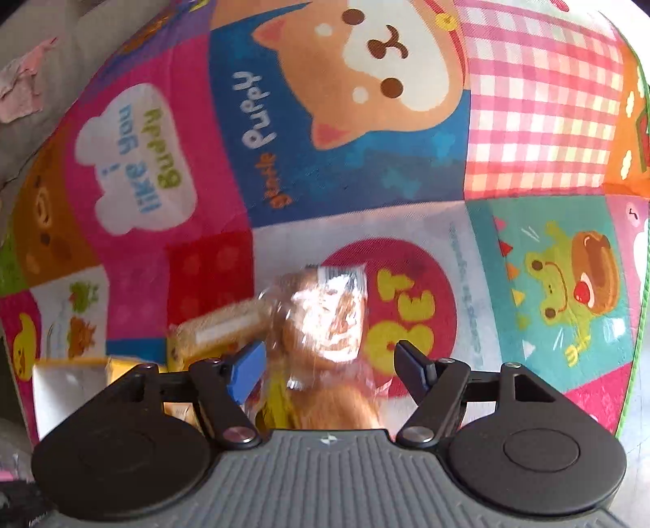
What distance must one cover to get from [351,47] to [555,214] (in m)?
0.226

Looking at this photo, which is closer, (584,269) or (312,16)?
(312,16)

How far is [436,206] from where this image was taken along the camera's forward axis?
24.4 cm

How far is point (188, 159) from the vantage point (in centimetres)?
23.5

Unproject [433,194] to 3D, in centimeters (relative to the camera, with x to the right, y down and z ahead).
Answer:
(9.1, -7.0, 24.7)

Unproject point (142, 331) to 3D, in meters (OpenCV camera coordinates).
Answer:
(-0.185, 0.055, 0.265)

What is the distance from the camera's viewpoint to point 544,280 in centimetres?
20.9

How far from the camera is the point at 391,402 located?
0.674 feet

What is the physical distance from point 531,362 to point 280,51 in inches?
11.85

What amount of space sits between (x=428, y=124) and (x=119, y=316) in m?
0.356

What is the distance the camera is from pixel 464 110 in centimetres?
20.8

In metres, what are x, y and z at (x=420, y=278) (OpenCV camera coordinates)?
(0.071, 0.002, 0.229)

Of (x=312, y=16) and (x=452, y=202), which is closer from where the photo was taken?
(x=312, y=16)

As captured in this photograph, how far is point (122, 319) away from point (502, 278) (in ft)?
1.198

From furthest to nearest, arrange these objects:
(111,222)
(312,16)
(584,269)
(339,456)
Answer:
(111,222) → (584,269) → (312,16) → (339,456)

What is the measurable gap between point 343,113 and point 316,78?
0.036m

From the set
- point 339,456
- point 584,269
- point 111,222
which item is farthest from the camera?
point 111,222

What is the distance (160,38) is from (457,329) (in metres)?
0.345

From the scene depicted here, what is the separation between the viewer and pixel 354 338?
188 millimetres

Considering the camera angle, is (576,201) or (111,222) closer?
(576,201)

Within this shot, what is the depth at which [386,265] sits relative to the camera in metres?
0.236

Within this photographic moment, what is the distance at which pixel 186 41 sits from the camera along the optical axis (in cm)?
17.5

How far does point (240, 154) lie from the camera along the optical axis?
0.237 metres
